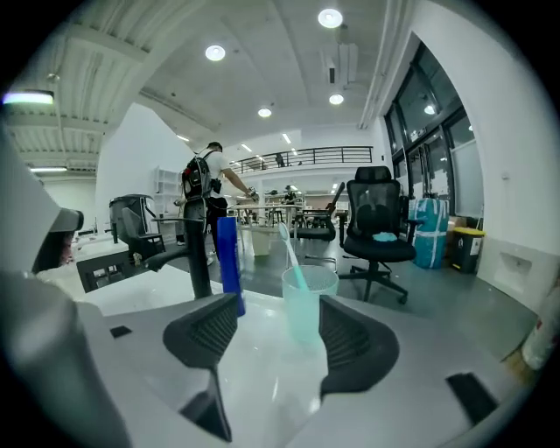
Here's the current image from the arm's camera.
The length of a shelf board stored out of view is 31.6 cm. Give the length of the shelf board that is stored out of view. 31.6 cm
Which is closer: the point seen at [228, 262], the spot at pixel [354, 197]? The point seen at [228, 262]
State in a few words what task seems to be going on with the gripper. Handling items on a tabletop
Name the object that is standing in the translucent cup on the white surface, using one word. Toothbrush
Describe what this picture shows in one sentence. A wide-angle view over a gripper's two dark fingers shows a translucent teal cup holding a toothbrush beside an upright blue object on a white surface, with a person wearing a backpack and office chairs in a large bright room behind.
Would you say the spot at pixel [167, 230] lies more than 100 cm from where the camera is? Yes
